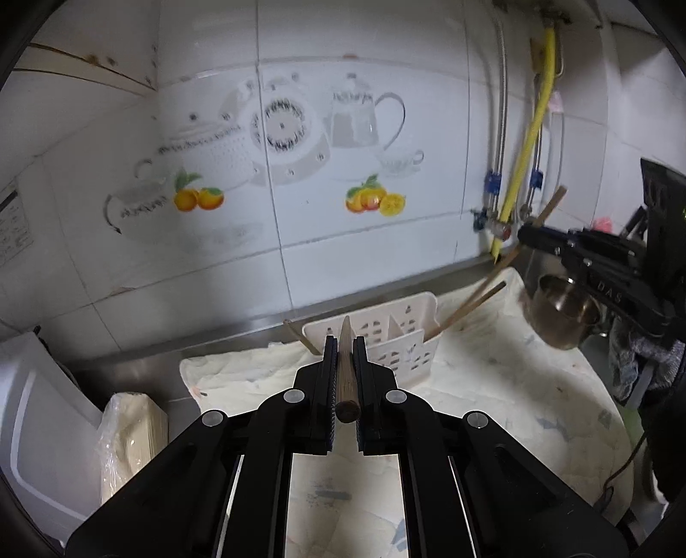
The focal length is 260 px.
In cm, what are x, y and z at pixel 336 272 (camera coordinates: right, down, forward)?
(-1.4, -0.8, 41.4)

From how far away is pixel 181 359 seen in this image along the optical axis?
34.7 centimetres

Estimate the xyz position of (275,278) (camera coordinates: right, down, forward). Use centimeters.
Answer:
(-10.3, 0.2, 37.8)

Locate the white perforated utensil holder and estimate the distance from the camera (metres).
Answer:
(399, 339), 0.315 metres

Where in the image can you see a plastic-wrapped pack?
(129, 438)

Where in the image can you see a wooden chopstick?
(345, 369)

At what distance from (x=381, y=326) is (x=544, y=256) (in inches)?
20.83

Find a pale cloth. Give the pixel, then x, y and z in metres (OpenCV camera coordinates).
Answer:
[493, 386], at (0.257, 0.190, 0.379)

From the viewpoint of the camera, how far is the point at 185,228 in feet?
0.95

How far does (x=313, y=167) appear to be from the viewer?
12.44 inches

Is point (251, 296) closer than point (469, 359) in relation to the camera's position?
Yes

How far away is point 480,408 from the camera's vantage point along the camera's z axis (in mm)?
349

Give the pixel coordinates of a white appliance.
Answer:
[26,429]

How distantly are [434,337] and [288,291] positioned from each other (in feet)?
0.75

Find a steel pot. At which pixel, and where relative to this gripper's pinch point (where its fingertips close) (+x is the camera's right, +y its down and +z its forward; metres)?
[562,313], offset (0.416, 0.036, 0.246)

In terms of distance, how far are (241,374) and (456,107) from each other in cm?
54.9

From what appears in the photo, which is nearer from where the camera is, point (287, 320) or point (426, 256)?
point (287, 320)

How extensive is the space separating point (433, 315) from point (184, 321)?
38.5 centimetres

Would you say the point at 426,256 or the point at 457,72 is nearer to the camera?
the point at 457,72

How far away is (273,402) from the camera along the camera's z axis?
2.83 inches

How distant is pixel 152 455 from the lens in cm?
24.5

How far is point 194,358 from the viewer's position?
336 millimetres

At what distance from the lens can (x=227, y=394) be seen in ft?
1.22
